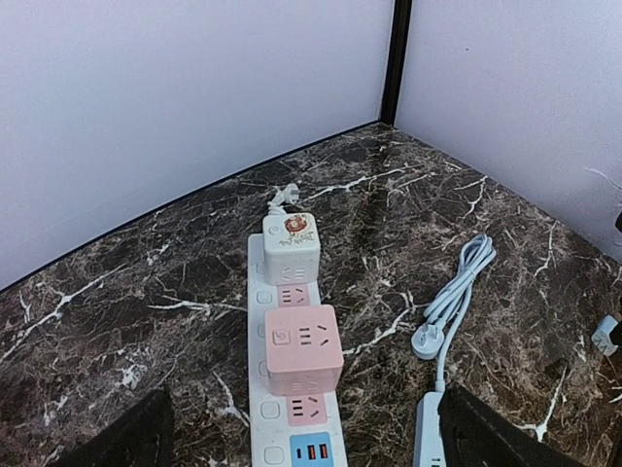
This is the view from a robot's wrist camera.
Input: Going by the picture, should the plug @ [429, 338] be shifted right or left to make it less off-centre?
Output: left
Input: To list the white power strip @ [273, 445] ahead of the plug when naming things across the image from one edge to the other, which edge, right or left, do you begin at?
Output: left
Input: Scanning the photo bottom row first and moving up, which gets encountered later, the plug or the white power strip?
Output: the plug
